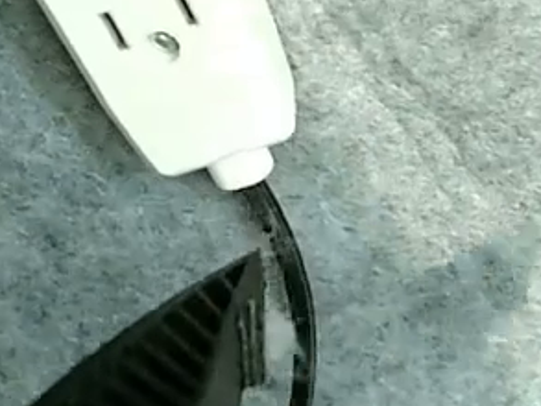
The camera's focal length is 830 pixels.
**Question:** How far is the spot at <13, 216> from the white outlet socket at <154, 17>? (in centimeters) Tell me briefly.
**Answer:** Approximately 6.0 centimetres.

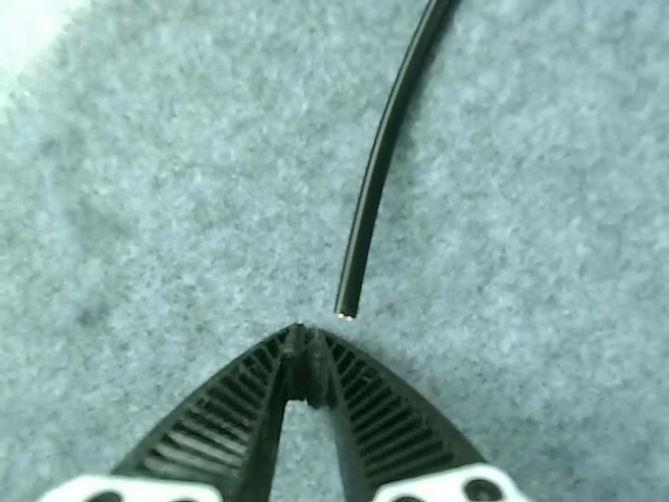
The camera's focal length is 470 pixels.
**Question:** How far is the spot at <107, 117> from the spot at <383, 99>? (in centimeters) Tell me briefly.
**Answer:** Approximately 7.1 centimetres.

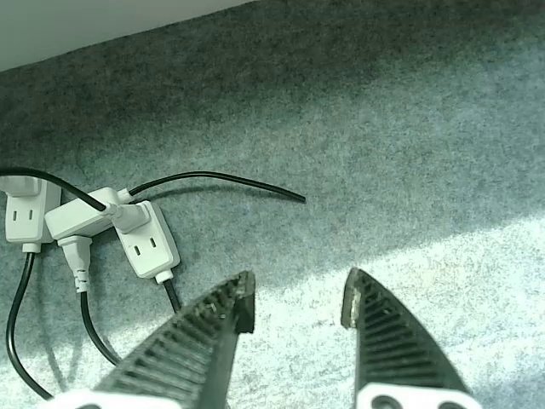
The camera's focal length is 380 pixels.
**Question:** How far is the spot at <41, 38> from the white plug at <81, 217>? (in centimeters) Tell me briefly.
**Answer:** Approximately 15.5 centimetres.

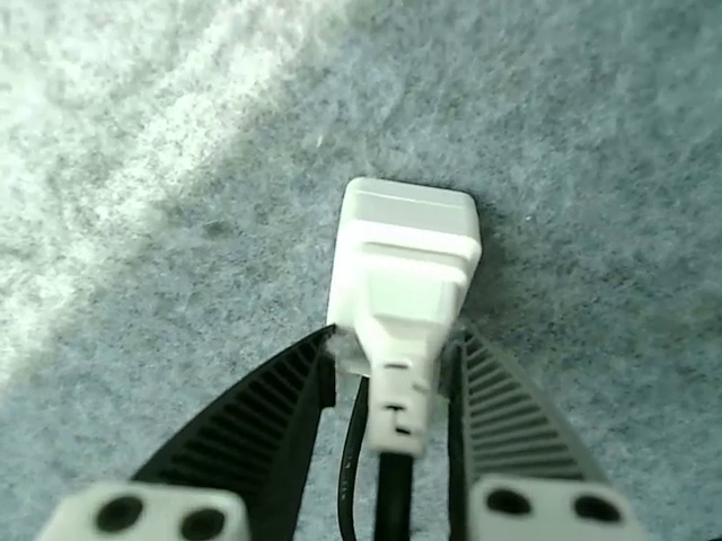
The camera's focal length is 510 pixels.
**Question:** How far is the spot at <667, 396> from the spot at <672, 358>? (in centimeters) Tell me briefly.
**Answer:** Approximately 1.8 centimetres.

